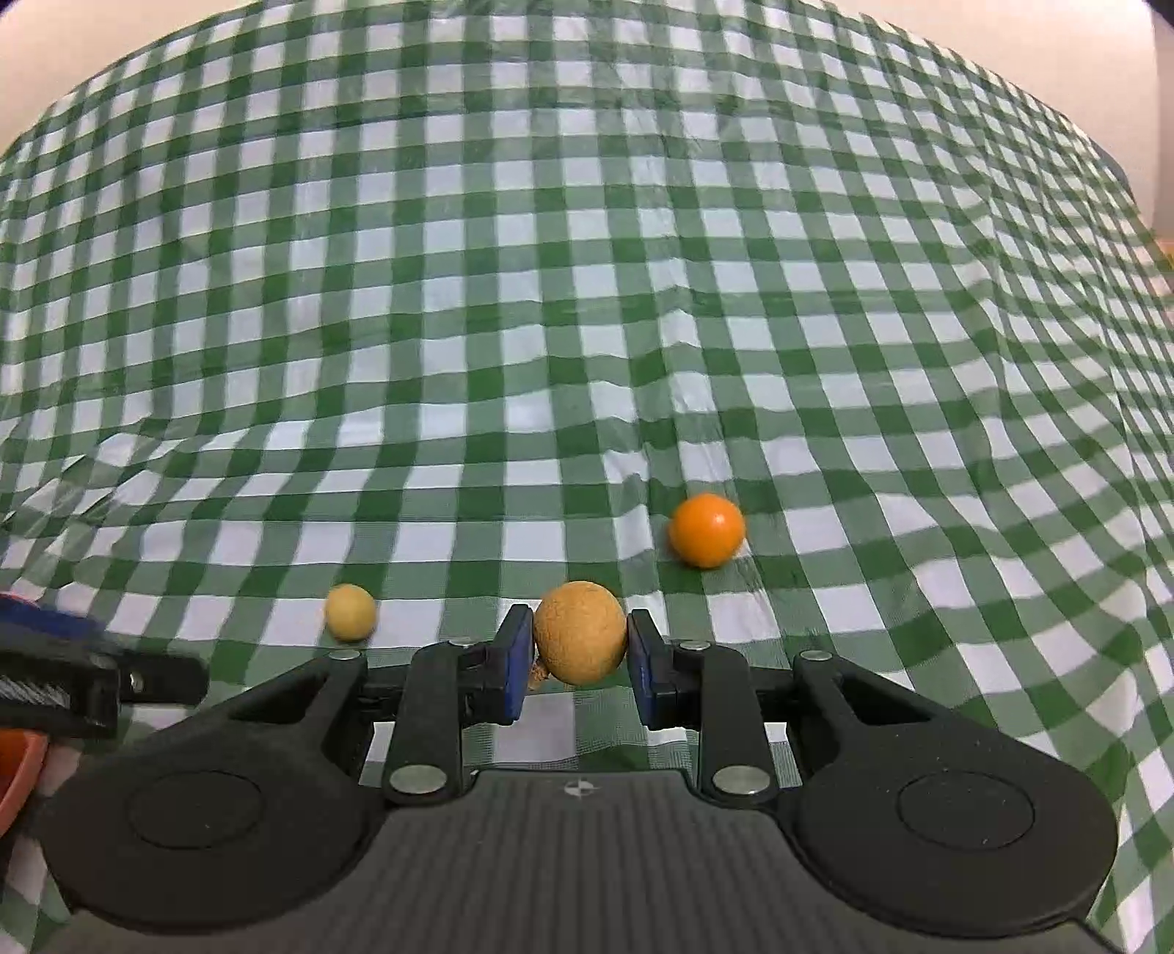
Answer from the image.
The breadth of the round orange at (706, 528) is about 38 millimetres.
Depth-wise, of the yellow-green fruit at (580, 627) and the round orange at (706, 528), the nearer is the yellow-green fruit.
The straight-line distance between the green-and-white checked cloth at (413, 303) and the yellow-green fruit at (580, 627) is 362 millimetres.
